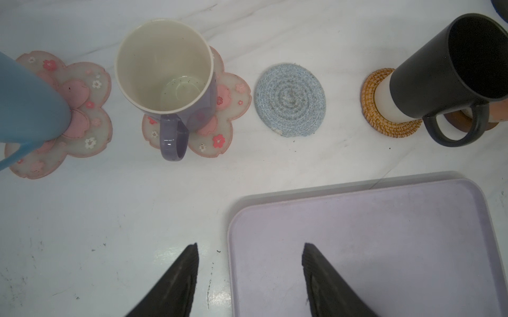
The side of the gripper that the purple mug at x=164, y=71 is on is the left.
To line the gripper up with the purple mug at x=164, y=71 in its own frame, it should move 10.7 cm left and 7.4 cm up.
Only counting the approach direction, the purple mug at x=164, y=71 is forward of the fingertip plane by 17.8 cm.
